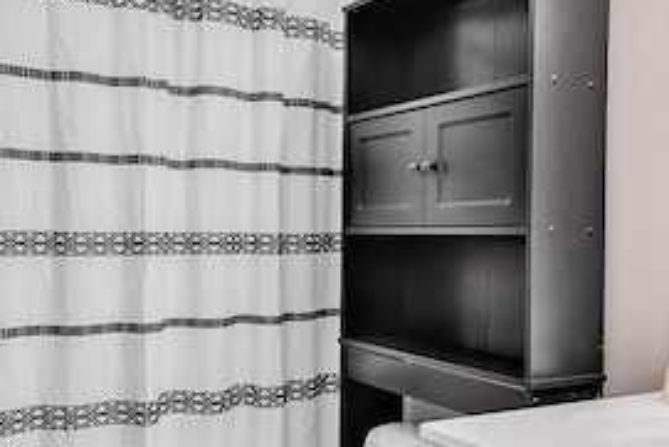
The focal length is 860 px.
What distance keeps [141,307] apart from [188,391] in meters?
0.23

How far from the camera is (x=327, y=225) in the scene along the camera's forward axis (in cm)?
213

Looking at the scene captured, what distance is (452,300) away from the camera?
1.89m

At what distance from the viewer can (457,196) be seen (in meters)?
1.64

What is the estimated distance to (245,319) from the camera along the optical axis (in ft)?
6.59

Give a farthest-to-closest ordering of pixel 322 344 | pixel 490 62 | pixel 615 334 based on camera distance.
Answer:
1. pixel 322 344
2. pixel 490 62
3. pixel 615 334

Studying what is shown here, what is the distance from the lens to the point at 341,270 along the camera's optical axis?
2075 mm

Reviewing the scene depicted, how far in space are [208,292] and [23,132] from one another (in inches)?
20.1

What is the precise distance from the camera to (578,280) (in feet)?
4.76

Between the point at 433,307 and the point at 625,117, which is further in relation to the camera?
the point at 433,307

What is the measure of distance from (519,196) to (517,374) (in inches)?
12.8

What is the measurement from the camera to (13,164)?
181 centimetres

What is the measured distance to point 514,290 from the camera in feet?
5.61

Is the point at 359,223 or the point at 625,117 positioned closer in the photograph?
the point at 625,117

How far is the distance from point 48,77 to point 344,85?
2.17 feet

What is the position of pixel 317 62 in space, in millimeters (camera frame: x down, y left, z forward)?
(-378, 40, 2142)

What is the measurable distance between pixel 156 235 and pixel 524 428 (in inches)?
40.6

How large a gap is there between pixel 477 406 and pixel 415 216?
1.40ft

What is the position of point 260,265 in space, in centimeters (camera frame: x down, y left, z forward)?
(10, 17, 203)

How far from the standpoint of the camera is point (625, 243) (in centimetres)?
149

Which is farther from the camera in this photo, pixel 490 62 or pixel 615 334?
pixel 490 62

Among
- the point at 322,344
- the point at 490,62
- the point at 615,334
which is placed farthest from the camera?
the point at 322,344

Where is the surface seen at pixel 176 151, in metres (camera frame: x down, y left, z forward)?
(-0.15, 0.35, 1.96)
